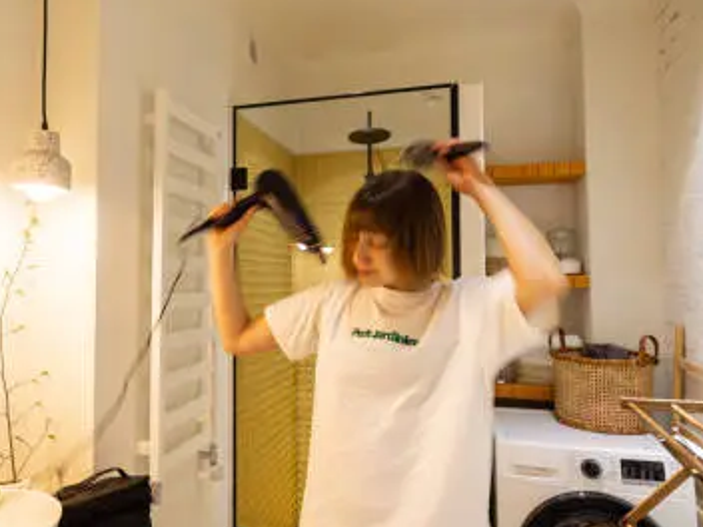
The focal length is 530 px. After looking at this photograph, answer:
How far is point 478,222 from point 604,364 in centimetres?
78

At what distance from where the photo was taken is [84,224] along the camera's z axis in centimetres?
122

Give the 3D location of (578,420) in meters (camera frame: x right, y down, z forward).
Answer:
(0.85, 0.59, 2.19)

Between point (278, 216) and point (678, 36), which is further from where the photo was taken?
point (678, 36)

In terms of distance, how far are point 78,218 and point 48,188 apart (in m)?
0.16

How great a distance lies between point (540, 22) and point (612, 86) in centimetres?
49

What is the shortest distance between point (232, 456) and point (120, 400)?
2.83ft

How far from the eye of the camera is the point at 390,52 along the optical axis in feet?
9.33

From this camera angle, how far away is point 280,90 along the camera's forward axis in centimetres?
272

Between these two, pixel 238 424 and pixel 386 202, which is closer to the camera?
pixel 386 202

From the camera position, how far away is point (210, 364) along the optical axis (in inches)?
68.5

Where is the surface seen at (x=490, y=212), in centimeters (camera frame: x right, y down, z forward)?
(24, -9, 97)

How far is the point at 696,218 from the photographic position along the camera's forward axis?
2105 millimetres

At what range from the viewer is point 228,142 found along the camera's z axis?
202 cm

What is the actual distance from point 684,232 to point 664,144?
1.38 feet

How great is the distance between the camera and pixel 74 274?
122 centimetres

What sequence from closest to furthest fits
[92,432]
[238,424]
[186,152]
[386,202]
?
[386,202] < [92,432] < [186,152] < [238,424]

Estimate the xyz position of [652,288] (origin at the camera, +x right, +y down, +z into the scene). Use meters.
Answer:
(1.27, 0.10, 2.45)

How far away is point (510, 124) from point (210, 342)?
190cm

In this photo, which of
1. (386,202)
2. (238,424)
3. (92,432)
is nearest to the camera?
(386,202)

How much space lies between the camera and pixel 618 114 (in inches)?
96.2

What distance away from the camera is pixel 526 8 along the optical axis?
2.49m

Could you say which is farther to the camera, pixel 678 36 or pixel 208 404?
pixel 678 36
